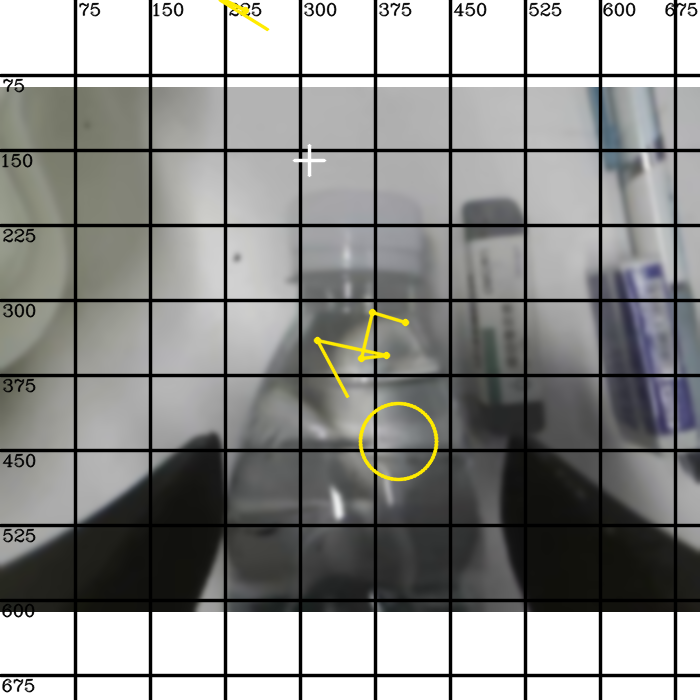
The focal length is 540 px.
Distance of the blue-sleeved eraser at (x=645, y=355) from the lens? 14.1 cm
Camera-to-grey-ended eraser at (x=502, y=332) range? 14.8 cm
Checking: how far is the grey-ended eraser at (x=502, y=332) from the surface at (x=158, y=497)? 9.8 cm
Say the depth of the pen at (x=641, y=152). 15.3 cm
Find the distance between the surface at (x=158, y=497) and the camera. 8.9 cm
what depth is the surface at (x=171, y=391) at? 16.0 cm
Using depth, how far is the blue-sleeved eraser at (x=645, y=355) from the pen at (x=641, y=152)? 5.8 cm
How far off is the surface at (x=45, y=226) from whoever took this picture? 15.4 cm
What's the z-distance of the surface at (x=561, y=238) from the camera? 15.7 cm
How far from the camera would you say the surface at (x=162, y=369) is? 16.0 cm
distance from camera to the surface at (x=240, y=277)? 15.9 cm
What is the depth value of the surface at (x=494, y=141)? 15.7 cm
